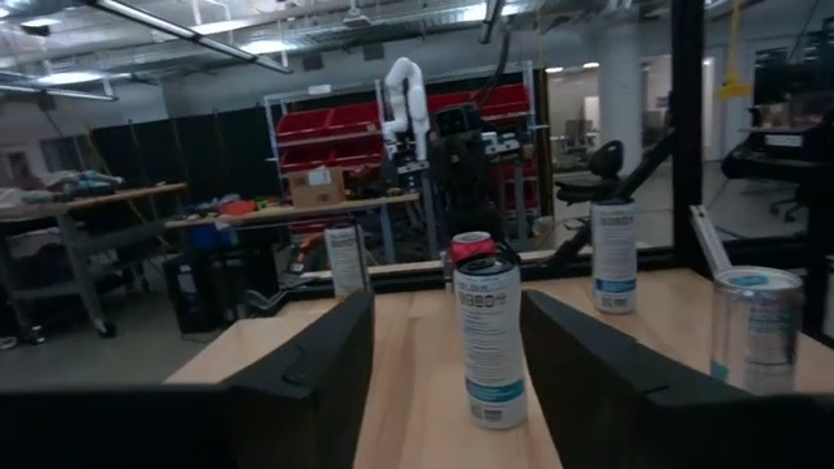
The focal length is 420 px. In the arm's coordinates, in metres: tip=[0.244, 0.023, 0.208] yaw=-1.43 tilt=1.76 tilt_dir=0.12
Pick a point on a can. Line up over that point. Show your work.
Can: at (757, 297)
Where the gripper would land: below the image
Error right in the image ≈ 0.230 m
Error up in the image ≈ 0.192 m
Image right, in the arm's axes = (cos(yaw), sin(yaw)) = (cos(-1.43), sin(-1.43)) = (0.140, -0.990)
Image up, in the arm's axes = (-sin(yaw), cos(yaw)) = (0.990, 0.140)
Move = error right × image right + error up × image up = 0.230 × (0.140, -0.990) + 0.192 × (0.990, 0.140) = (0.222, -0.201) m
Goal = tip + move = (0.244, 0.023) + (0.222, -0.201) = (0.466, -0.178) m
Length of the move = √(0.222² + (-0.201)²) = 0.299 m
Lined up already (within 0.02 m)? 0.299 ≥ 0.02, so no
